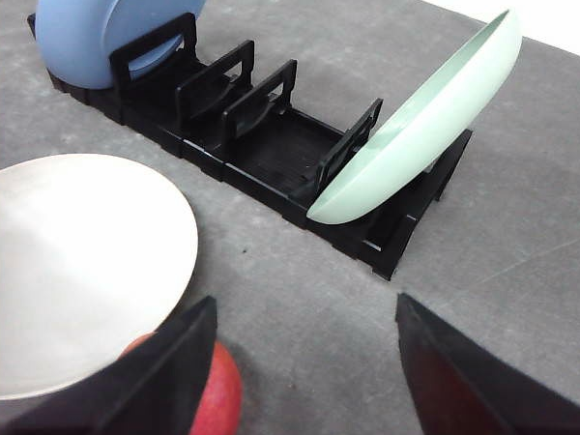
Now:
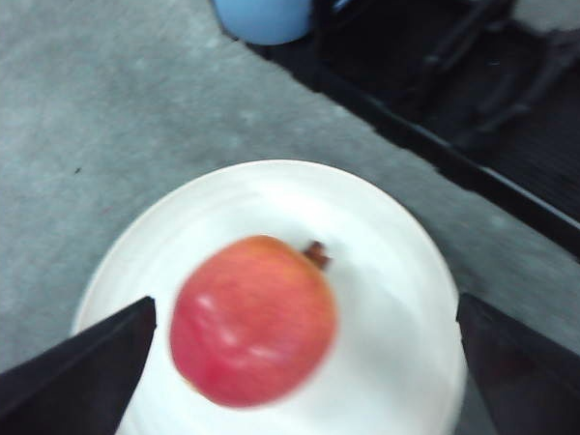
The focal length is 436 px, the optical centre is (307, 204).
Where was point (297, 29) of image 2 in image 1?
[102, 79]
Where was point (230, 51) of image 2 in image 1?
[59, 98]
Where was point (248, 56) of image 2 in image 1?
[72, 102]
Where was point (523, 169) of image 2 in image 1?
[253, 167]
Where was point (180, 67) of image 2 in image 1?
[15, 106]
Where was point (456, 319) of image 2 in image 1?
on the gripper
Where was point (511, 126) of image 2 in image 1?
[249, 145]
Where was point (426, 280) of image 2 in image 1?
[181, 222]
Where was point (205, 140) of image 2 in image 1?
[29, 152]
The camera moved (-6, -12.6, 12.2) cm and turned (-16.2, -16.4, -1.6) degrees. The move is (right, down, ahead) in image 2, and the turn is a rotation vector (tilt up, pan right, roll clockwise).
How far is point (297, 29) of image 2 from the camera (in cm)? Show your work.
Match in image 1: (102, 79)
Lens distortion: small
Without the rotation = (102, 79) rotated by (16.2, 16.4, 1.6) degrees = (230, -56)
Shift in y = -56 - 29 = -85 px
Pixels from centre = -56 - 204 = -260 px
Depth = (focal length * move down - pixels from centre * move ahead) / shift = (436 * (-12.6) - (-260) * 12.2) / (-85) = (-5493.6 - (-3172)) / (-85) = -2321.6 / (-85) = 27.3 cm
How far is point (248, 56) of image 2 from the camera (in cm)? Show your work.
Match in image 1: (72, 102)
Lens distortion: small
Without the rotation = (72, 102) rotated by (16.2, 16.4, 1.6) degrees = (204, -27)
Shift in y = -27 - 56 = -83 px
Pixels from centre = -27 - 204 = -231 px
Depth = (focal length * move down - pixels from centre * move ahead) / shift = (436 * (-12.6) - (-231) * 12.2) / (-83) = (-5493.6 - (-2818.2)) / (-83) = -2675.4 / (-83) = 32.2 cm
